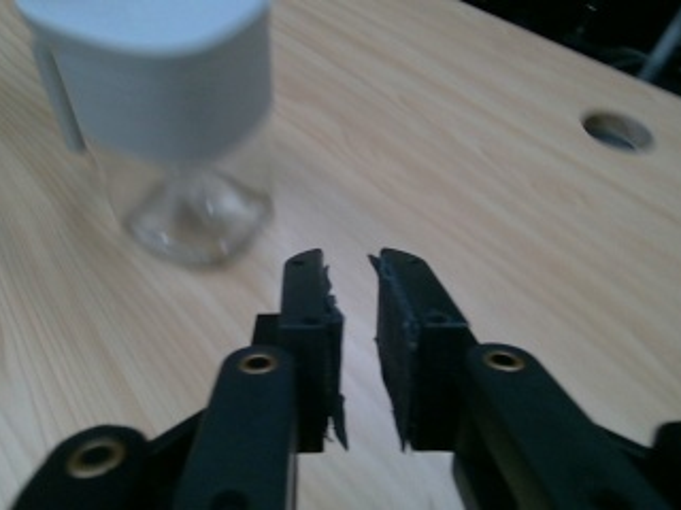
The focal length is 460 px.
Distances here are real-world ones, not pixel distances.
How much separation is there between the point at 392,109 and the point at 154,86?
217 mm

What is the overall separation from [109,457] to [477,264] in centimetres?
22.3

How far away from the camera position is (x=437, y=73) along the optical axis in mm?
381

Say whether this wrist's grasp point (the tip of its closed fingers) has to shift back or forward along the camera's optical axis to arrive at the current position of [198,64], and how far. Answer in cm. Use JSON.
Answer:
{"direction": "forward", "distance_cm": 4.2}

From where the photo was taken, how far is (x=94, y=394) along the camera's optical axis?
0.186 metres

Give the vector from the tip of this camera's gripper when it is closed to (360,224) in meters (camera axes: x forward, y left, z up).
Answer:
(0.152, -0.009, 0.024)

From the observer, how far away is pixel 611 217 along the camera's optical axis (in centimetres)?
28.9

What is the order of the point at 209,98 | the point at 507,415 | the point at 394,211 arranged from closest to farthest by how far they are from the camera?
the point at 507,415 → the point at 209,98 → the point at 394,211

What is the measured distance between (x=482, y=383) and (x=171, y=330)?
174 millimetres

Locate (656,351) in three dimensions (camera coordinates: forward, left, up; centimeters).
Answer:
(23.1, -15.1, -4.7)

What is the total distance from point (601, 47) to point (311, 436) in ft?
7.242

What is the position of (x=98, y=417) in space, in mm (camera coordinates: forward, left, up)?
(180, 97, -66)

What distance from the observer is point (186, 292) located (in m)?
0.223

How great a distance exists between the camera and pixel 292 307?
8.1 centimetres

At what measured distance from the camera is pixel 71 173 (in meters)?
0.267

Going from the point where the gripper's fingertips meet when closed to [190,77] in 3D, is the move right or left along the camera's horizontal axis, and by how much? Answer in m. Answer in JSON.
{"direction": "left", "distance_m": 0.054}

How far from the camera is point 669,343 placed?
23.4 centimetres

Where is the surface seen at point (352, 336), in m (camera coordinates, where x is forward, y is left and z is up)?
(0.218, -0.005, -0.038)

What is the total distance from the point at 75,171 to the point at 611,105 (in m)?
0.392

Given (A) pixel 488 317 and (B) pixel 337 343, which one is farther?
(A) pixel 488 317

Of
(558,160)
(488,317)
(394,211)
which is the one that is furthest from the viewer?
(558,160)

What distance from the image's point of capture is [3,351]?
193 mm

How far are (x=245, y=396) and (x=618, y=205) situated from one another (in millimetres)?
302

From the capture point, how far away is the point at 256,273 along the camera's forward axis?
236mm

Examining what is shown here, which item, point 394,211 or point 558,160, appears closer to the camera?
point 394,211

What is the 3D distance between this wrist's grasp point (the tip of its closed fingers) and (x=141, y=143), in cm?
11.4

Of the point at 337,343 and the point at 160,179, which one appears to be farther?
the point at 160,179
